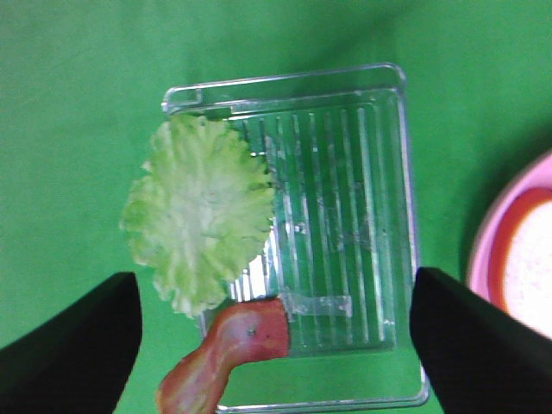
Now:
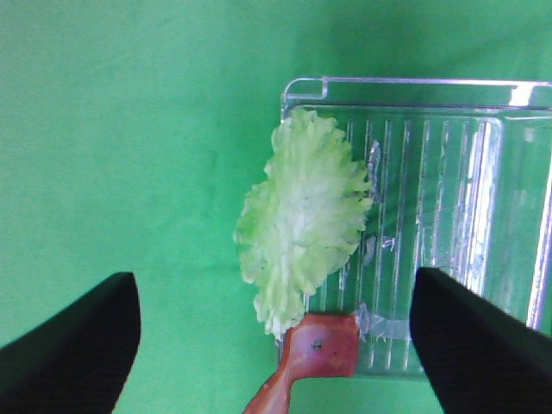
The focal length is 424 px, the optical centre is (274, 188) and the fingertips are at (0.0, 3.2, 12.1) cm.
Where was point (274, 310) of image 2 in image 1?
[181, 291]
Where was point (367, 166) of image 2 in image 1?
[266, 160]
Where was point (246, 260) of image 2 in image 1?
[137, 245]
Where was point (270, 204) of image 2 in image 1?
[158, 197]
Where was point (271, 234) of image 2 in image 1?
[166, 223]
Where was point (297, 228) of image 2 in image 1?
[206, 221]
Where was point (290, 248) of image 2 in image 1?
[196, 238]
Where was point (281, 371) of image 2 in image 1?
[204, 350]
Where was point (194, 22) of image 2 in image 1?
[95, 55]
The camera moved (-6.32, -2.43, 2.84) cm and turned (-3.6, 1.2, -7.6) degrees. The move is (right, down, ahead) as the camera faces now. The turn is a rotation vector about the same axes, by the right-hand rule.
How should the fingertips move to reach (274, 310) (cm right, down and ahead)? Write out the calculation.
Same point in image 1: (181, 291)
Lens distortion: small
Without the rotation = (181, 291) rotated by (3.6, -1.2, 7.6) degrees = (162, 250)
Parallax in x = 162 - 274 = -112 px
Pixels from centre = 162 - 274 = -112 px
Depth = (focal length × move right - pixels from centre × move ahead) / parallax = (424 × (-6.32) - (-112) × 2.84) / (-112) = (-2679.68 - (-318.08)) / (-112) = -2361.6 / (-112) = 21.1 cm
Right of the camera = (x - centre x) × depth / focal length = (274 - 274) × 21.1 / 424 = 0.0 cm
Down from the camera = (y - centre y) × depth / focal length = (310 - 188) × 21.1 / 424 = 6.1 cm
Offset = (right, down, depth) - fingertips = (0.0, 6.1, 21.1) - (0.0, 3.2, 12.1) = (0.0, 2.9, 9.0) cm
Would the fingertips close on that exact spot? no
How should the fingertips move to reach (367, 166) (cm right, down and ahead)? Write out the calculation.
Same point in image 1: (266, 160)
Lens distortion: small
Without the rotation = (266, 160) rotated by (3.6, -1.2, 7.6) degrees = (263, 132)
Parallax in x = 263 - 367 = -104 px
Pixels from centre = 263 - 274 = -11 px
Depth = (focal length × move right - pixels from centre × move ahead) / parallax = (424 × (-6.32) - (-11) × 2.84) / (-104) = (-2679.68 - (-31.24)) / (-104) = -2648.44 / (-104) = 25.5 cm
Right of the camera = (x - centre x) × depth / focal length = (367 - 274) × 25.5 / 424 = 5.6 cm
Down from the camera = (y - centre y) × depth / focal length = (166 - 188) × 25.5 / 424 = -1.3 cm
Offset = (right, down, depth) - fingertips = (5.6, -1.3, 25.5) - (0.0, 3.2, 12.1) = (5.6, -4.5, 13.4) cm
Would the fingertips close on that exact spot? no
